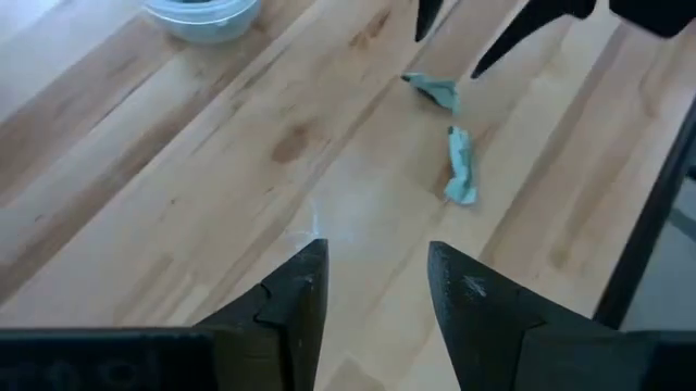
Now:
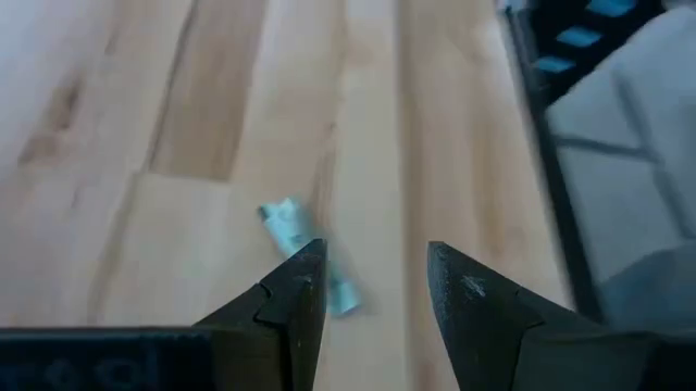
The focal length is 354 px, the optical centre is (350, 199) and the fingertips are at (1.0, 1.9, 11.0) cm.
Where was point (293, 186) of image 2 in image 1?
[472, 124]
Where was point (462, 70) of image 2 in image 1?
[630, 114]
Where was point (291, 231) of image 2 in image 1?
[461, 146]
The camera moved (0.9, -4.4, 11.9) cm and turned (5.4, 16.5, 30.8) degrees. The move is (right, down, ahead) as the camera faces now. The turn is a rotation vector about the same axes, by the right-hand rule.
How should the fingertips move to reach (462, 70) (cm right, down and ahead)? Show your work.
In image 1: (630, 114)
Lens distortion: small, but the parallax is too slight for a reliable depth
Depth ≈ 25.7 cm
Right of the camera ≈ 8.2 cm
Down from the camera ≈ -9.5 cm
Offset = (right, down, depth) - fingertips = (8.2, -9.5, 25.7) - (1.0, 1.9, 11.0) = (7.2, -11.4, 14.7) cm
If I closed now, would that point be between the fingertips? no
